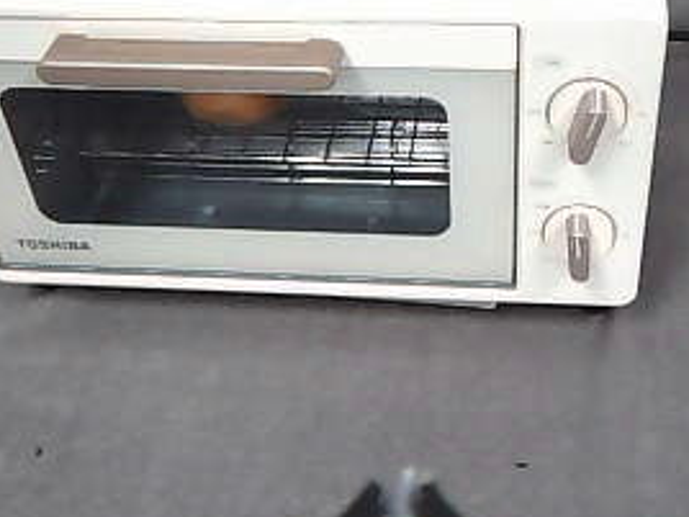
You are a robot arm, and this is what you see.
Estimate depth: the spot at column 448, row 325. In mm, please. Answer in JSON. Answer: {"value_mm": 653}
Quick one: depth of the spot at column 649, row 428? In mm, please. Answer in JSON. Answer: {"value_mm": 588}
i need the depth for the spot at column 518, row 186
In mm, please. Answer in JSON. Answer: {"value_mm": 570}
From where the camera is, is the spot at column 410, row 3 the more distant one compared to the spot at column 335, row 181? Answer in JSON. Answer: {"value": false}
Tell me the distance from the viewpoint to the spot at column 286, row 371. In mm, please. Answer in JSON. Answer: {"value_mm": 634}
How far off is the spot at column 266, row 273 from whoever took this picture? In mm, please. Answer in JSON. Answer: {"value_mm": 642}
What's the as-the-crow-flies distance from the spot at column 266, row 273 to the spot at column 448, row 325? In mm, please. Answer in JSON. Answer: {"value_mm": 107}
